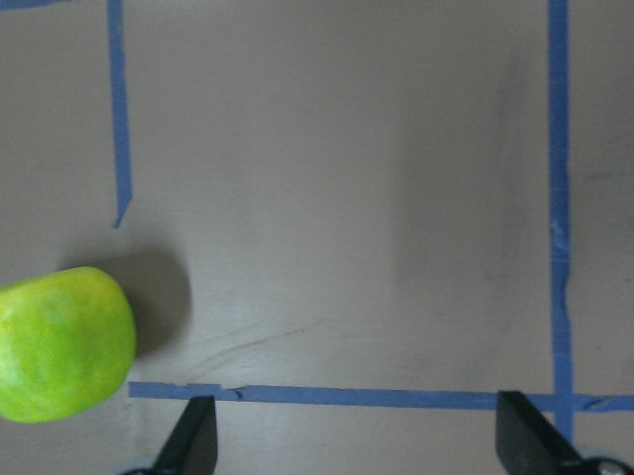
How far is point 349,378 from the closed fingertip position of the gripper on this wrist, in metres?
0.10

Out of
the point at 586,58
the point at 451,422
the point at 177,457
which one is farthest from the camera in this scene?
the point at 451,422

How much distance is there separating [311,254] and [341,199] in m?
0.04

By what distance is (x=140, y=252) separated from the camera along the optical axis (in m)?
0.28

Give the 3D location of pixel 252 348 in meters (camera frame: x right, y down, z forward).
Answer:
(-0.039, 0.065, 0.269)

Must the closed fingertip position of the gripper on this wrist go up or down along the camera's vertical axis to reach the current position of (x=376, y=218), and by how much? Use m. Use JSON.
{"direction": "up", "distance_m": 0.068}

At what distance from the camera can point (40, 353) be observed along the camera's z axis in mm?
227

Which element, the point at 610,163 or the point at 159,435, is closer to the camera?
the point at 610,163

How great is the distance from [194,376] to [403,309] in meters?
0.13

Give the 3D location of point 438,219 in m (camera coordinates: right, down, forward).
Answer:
(0.064, -0.010, 0.248)

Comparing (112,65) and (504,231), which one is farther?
(112,65)

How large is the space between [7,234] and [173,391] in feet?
0.47

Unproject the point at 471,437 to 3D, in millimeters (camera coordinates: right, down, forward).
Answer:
(84, 111, 254)

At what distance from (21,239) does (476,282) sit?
10.81 inches

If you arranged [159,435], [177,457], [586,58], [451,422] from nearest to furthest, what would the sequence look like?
[177,457] → [586,58] → [451,422] → [159,435]

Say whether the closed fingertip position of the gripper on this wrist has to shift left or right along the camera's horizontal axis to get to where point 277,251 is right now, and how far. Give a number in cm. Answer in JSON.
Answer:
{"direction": "left", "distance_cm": 3.5}

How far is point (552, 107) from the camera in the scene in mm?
236

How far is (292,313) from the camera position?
0.26 metres

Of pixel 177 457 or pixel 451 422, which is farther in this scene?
pixel 451 422

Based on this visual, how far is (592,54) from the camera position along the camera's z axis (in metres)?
0.23

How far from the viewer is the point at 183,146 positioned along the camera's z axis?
26.6 centimetres

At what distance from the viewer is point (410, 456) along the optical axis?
260 millimetres

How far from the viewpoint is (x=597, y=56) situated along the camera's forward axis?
231mm

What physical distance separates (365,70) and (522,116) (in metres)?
0.09

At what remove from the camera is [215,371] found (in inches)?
10.77

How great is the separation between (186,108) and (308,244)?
10.5 centimetres

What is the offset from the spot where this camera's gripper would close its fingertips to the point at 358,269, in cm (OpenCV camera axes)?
(1.0, -4.0, 9.6)
